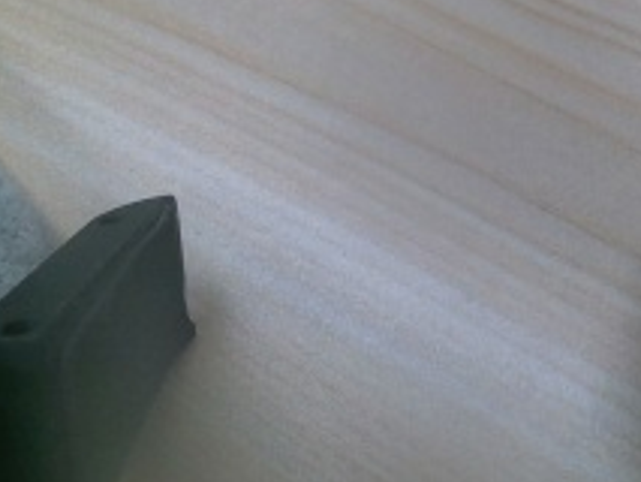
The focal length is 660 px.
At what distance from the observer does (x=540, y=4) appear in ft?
0.416

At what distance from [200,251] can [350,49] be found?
0.160ft

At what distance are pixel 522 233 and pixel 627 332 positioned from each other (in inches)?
0.92

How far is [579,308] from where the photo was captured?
105 mm

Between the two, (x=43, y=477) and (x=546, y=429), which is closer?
(x=43, y=477)

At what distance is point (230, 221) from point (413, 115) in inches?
1.52

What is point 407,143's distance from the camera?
0.387 feet

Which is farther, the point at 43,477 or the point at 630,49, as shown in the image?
the point at 630,49

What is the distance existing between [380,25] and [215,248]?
0.055 metres

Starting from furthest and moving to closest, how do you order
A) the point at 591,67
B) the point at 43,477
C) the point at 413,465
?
the point at 591,67
the point at 413,465
the point at 43,477

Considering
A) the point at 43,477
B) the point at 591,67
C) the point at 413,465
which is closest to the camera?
the point at 43,477

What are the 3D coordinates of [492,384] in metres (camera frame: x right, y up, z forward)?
(0.027, -0.022, 0.102)

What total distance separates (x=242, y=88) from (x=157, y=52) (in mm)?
19

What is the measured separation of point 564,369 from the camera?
102 millimetres

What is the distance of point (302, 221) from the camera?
11.4cm

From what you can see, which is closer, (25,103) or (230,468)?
(230,468)

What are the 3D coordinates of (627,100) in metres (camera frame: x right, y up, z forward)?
(0.058, 0.026, 0.118)

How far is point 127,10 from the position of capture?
134 millimetres

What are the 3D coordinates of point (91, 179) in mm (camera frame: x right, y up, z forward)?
(-40, 11, 120)

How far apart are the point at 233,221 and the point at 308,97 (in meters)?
0.028

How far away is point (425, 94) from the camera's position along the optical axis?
0.399 ft

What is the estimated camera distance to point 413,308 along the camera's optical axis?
0.353 feet

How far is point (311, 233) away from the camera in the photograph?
11.3 centimetres
